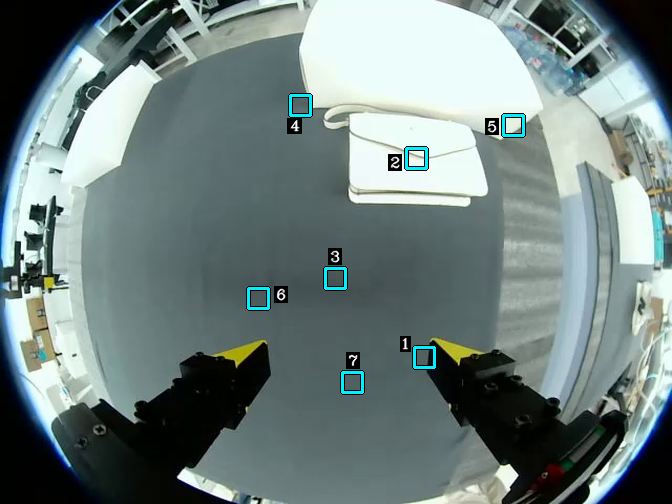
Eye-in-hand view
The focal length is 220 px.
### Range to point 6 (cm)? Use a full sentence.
The photo places point 6 at a depth of 32.1cm.

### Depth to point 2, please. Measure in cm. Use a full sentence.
The range from the camera to point 2 is 26.2cm.

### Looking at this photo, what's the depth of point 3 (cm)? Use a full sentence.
Looking through the camera, point 3 is about 32.1cm away.

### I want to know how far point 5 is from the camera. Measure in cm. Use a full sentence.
The depth at point 5 is 26.6cm.

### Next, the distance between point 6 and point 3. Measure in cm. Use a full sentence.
Point 3 lies at a distance from point 6 of about 12.4cm.

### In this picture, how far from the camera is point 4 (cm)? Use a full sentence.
Point 4 appears at a camera distance of 32.2cm.

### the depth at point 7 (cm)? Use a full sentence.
The distance between the lens and point 7 is 31.9cm.

